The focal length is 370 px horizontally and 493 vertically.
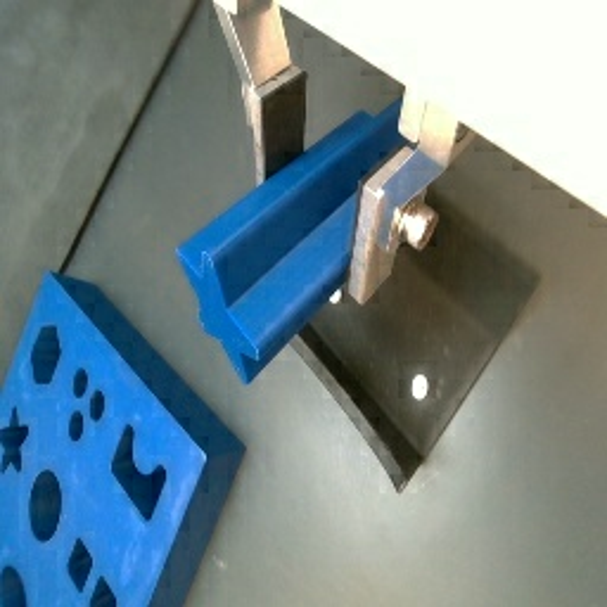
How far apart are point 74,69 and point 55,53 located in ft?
0.059

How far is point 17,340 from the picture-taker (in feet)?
1.376

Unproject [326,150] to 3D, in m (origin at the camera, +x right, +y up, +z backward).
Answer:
(0.012, 0.046, -0.147)

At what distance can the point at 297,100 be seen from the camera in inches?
5.58

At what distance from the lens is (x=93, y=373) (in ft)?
0.994

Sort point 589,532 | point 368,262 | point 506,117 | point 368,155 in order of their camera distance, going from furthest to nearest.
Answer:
point 589,532 > point 368,155 > point 368,262 > point 506,117

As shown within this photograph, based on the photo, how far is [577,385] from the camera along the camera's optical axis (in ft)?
0.684

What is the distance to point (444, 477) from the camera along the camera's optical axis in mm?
231

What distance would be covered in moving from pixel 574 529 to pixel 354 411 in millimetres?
130

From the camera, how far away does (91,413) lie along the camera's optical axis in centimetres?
30.1

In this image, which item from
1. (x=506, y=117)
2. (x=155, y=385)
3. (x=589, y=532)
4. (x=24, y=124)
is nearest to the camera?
(x=506, y=117)

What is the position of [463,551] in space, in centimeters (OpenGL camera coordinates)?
(10.1, -11.1, -22.1)

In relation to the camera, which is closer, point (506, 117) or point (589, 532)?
point (506, 117)

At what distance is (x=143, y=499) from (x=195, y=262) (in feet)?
0.692

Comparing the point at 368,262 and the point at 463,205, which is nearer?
the point at 368,262

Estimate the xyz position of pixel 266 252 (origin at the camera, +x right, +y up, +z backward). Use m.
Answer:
(-0.010, 0.014, -0.129)

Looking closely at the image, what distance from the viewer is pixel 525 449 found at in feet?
0.705

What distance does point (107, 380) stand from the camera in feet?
0.967

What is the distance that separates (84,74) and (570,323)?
439 millimetres

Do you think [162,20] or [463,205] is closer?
[463,205]

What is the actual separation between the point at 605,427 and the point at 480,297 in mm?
82

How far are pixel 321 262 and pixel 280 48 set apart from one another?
2.36 inches

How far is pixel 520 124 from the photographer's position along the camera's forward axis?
0.065 meters
